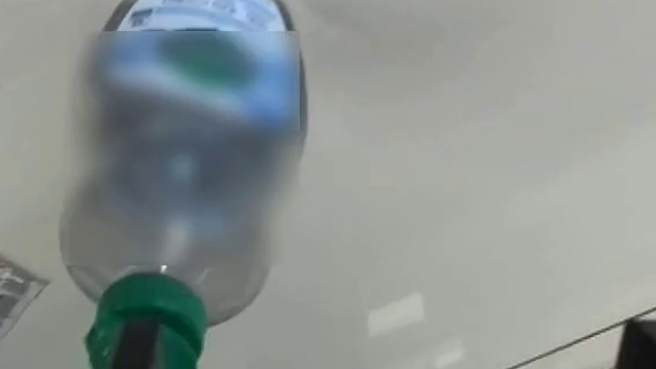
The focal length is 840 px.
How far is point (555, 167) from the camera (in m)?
0.446
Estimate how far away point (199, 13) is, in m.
0.339
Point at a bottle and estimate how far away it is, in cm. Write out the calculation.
Position in the image: (194, 69)
Endpoints: (90, 165), (279, 193)
Size in pixels = √((279 − 90)² + (193 − 165)²) = 191 px
Actual size ≈ 6.6 cm
Distance = focal length × actual size ÷ size in pixels = 840 × 6.6 ÷ 191 = 29.0 cm
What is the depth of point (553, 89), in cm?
41.8
